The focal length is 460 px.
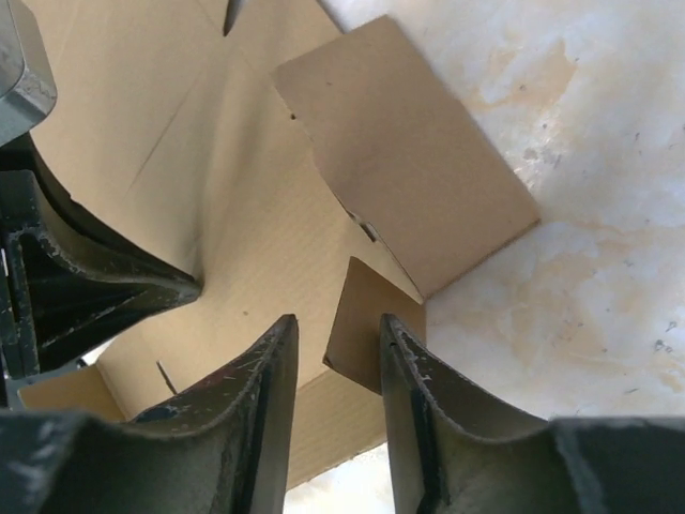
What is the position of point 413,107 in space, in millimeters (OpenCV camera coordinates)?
(25, -53, 164)

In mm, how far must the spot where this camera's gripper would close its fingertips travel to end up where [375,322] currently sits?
12

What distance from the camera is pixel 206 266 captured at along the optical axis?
0.792ft

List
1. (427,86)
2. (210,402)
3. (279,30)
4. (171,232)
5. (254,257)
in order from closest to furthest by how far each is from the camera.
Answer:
1. (210,402)
2. (427,86)
3. (279,30)
4. (254,257)
5. (171,232)

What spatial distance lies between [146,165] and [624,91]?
222mm

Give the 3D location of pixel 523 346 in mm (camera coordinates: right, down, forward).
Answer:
(64, 32, 162)

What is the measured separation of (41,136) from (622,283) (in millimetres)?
336

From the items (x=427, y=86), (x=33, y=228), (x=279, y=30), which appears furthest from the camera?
(x=279, y=30)

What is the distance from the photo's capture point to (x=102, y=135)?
10.48 inches

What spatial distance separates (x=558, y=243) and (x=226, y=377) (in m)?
0.112

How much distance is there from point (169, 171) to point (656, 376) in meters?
0.228

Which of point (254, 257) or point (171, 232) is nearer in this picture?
point (254, 257)

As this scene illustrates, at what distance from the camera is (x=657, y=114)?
0.417 feet

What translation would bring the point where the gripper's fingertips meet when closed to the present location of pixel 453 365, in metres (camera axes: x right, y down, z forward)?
(0.044, 0.021, 0.029)

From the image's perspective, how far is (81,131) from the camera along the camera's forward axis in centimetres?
27.5

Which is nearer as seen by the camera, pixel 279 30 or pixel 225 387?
pixel 225 387

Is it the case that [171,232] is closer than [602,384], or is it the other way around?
[602,384]

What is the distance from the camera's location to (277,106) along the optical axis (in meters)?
0.196

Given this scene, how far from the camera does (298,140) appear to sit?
0.194m

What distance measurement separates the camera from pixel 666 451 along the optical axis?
0.104 feet

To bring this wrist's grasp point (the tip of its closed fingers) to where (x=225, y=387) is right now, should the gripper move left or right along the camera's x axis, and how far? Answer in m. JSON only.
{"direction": "left", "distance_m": 0.021}

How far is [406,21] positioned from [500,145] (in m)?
0.054

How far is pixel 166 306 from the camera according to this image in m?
0.235

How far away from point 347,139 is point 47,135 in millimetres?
227

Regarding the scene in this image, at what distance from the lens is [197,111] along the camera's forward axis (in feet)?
0.728

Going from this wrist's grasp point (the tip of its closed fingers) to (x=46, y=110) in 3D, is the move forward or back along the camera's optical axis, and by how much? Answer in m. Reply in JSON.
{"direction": "back", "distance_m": 0.044}

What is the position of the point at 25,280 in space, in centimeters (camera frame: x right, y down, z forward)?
(-9.9, 0.7, 14.5)
